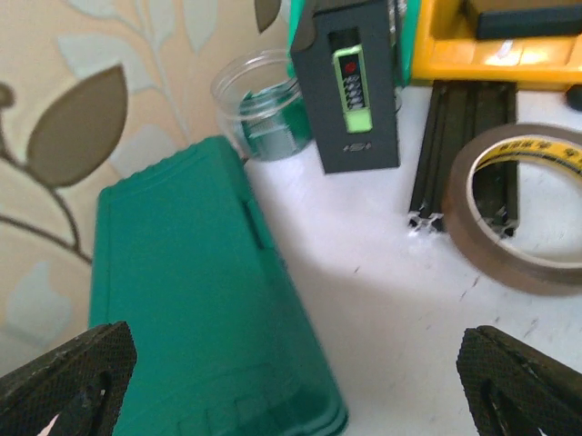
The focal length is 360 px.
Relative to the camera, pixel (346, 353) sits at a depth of 0.193 m.
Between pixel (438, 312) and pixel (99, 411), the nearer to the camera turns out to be pixel (99, 411).
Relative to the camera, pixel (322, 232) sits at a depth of 0.247 m.
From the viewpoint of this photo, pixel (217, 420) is 0.143 m away.
